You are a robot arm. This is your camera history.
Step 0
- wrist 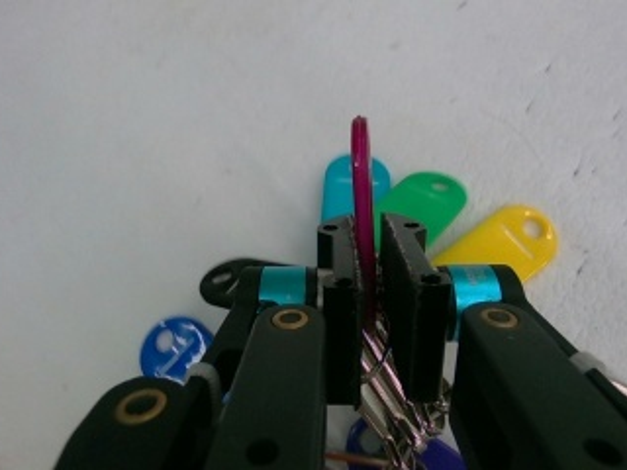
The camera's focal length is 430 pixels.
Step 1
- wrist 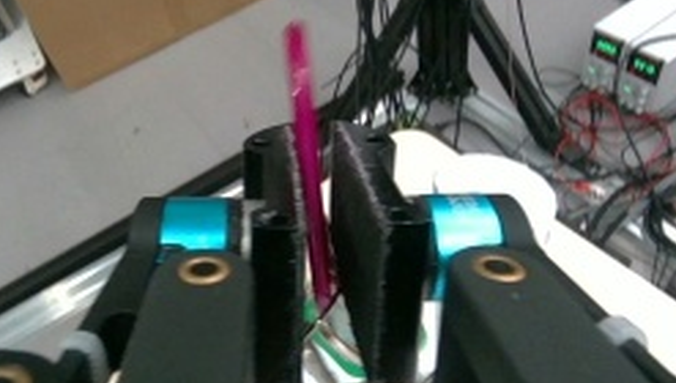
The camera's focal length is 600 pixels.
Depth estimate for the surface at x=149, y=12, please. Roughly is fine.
That's 1.58 m.
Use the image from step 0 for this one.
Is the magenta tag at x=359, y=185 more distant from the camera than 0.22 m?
no
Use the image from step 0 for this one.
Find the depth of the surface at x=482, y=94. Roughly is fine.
The depth is 0.15 m.
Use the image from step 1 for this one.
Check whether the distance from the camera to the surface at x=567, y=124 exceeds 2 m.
no
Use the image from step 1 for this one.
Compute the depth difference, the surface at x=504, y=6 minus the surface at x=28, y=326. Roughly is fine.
The surface at x=504, y=6 sits 0.45 m further back.
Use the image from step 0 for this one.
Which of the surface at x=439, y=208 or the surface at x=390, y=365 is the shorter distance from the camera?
It looks like the surface at x=390, y=365 is nearer.
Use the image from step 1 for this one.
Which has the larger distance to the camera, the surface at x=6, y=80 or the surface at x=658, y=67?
The surface at x=6, y=80 is further.
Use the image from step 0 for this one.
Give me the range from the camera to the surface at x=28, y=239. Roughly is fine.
The surface at x=28, y=239 sits about 0.15 m away.
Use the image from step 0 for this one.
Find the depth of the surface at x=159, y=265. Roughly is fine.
The camera is 0.14 m from the surface at x=159, y=265.
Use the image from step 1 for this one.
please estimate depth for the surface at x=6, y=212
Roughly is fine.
Close to 1.34 m.
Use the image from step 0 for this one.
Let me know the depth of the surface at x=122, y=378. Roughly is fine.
About 0.13 m.
